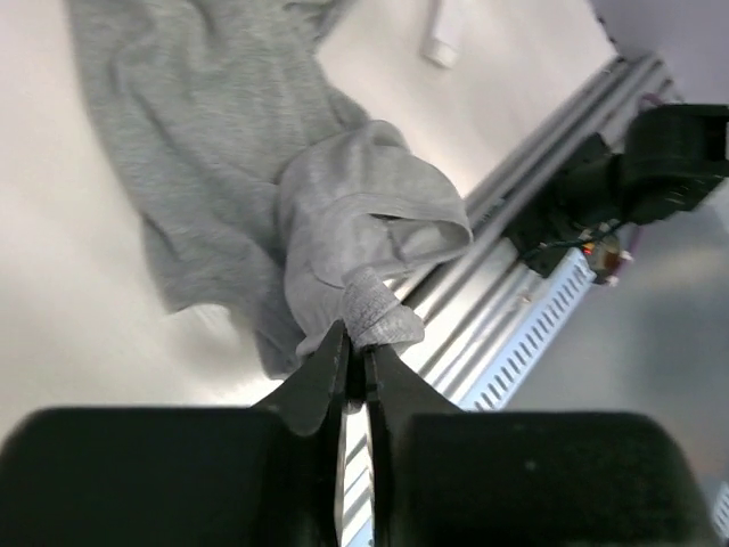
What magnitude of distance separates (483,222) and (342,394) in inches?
14.51

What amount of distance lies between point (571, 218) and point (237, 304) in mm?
340

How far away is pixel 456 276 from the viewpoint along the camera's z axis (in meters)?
0.40

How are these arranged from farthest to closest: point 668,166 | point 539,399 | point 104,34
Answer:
point 539,399 > point 668,166 > point 104,34

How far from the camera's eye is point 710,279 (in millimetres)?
605

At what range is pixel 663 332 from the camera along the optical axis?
539mm

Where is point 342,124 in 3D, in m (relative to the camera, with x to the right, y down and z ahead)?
(-0.019, -0.121, 0.350)

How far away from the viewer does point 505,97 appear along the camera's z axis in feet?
1.52

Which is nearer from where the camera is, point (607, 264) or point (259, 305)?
point (259, 305)

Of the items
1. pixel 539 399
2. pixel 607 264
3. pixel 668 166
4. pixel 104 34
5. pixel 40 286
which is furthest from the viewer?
pixel 607 264

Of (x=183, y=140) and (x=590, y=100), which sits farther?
(x=590, y=100)

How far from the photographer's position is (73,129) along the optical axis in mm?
279

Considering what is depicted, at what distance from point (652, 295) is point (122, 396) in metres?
0.57

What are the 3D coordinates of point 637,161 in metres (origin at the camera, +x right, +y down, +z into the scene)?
(0.224, -0.096, 0.363)

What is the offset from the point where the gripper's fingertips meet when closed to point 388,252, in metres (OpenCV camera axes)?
(0.019, -0.038, 0.189)

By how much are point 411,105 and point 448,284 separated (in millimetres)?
166

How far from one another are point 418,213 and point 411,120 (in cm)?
11.2

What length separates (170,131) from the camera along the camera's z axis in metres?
0.29

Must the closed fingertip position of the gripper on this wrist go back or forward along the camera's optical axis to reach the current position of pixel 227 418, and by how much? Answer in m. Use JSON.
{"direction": "back", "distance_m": 0.115}

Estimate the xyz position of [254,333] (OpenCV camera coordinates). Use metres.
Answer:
(-0.077, 0.038, 0.306)

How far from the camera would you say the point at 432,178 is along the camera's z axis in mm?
351

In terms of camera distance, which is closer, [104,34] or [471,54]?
[104,34]

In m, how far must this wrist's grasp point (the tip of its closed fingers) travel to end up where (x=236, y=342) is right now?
0.18

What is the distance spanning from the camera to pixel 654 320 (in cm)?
53.4

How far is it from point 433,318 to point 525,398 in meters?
0.13

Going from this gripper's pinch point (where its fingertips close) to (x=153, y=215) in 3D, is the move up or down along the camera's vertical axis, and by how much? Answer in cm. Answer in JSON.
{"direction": "up", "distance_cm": 5.9}

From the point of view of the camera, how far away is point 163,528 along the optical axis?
2.9 centimetres
